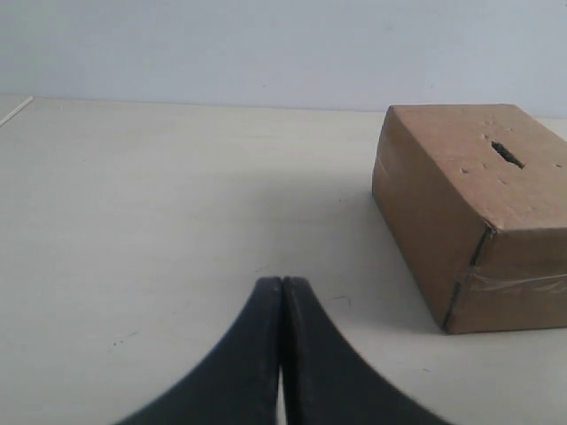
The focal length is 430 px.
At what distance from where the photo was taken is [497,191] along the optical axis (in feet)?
0.995

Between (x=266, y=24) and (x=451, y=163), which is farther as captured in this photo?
(x=266, y=24)

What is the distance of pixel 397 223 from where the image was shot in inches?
16.09

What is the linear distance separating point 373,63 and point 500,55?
18.2 cm

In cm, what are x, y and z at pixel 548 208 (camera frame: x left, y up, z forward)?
(-17.4, -1.0, 28.8)

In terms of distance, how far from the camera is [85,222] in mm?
421

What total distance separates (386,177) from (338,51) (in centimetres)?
26.9

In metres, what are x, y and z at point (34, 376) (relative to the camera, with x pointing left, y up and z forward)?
(0.161, -0.120, 0.287)

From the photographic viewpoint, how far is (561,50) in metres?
0.629

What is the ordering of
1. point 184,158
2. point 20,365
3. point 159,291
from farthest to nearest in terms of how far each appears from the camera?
1. point 184,158
2. point 159,291
3. point 20,365

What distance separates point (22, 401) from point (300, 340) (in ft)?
0.886

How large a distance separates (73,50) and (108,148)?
0.590 feet

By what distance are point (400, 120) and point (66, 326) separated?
321 millimetres

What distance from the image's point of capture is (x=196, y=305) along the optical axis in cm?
34.1

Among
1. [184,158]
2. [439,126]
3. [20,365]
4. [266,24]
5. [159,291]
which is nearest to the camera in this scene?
[20,365]

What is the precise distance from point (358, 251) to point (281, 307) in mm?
315

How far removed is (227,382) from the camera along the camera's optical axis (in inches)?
2.72

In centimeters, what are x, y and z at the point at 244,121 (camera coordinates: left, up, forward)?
(5.3, 10.2, 62.5)

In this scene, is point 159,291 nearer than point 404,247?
Yes

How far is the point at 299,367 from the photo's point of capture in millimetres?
76

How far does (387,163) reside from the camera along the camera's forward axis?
1.403 ft

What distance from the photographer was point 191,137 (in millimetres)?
577

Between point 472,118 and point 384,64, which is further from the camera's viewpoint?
point 384,64
